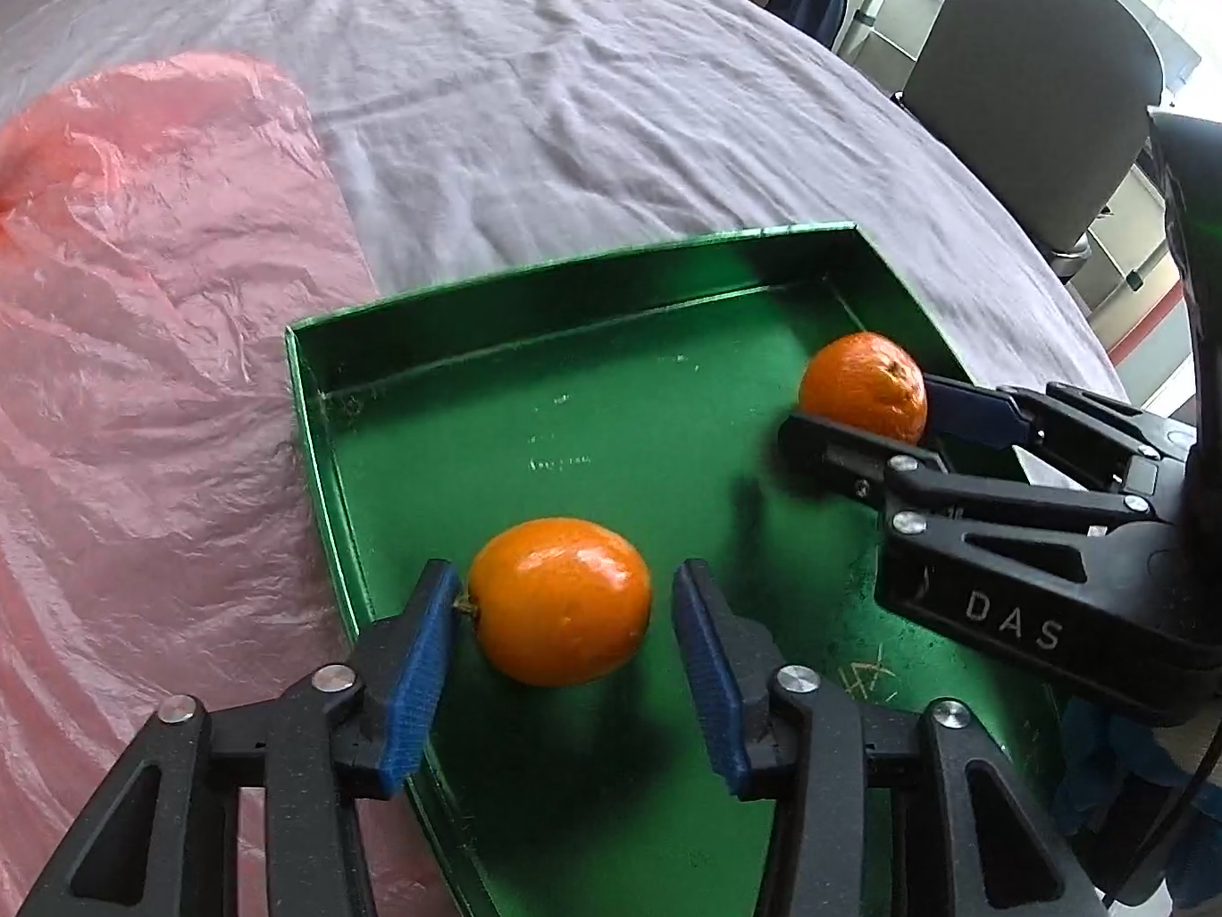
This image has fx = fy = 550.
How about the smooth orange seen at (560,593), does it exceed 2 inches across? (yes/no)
No.
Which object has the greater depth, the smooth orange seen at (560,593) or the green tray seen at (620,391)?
The green tray.
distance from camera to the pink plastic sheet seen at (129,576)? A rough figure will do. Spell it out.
Four inches.
